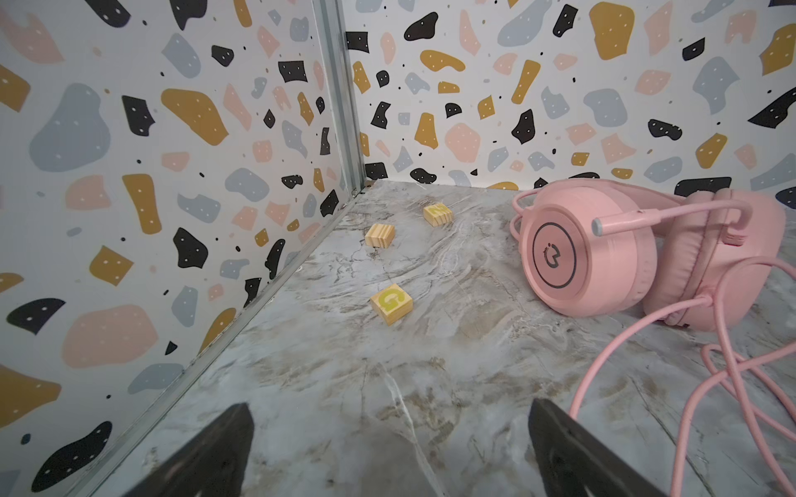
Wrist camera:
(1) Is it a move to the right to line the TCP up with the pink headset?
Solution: yes
